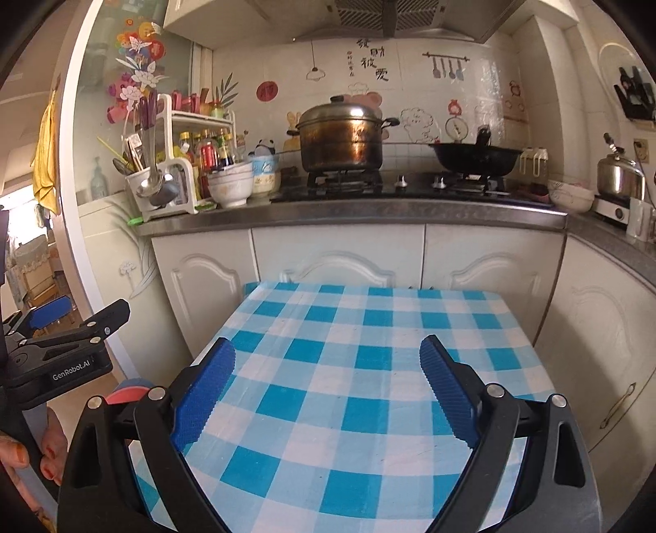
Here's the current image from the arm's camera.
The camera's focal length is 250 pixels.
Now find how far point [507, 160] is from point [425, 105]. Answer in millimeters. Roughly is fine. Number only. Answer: 463
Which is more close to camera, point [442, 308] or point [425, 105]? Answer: point [442, 308]
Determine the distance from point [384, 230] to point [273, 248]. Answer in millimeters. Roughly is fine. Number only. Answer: 272
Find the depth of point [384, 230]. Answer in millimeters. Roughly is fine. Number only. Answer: 544
